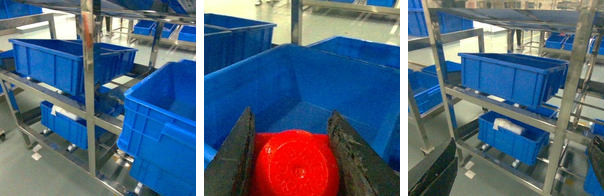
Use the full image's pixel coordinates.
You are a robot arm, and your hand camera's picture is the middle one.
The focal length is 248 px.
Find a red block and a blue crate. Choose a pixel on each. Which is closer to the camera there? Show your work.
Red block: pixel (295, 169), depth ≈ 7.4 cm
Blue crate: pixel (270, 93), depth ≈ 67.8 cm
Depths: 7.4 < 67.8
Closer to the camera: red block
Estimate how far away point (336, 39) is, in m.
1.024
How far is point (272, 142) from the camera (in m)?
0.083
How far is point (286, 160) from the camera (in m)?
0.076
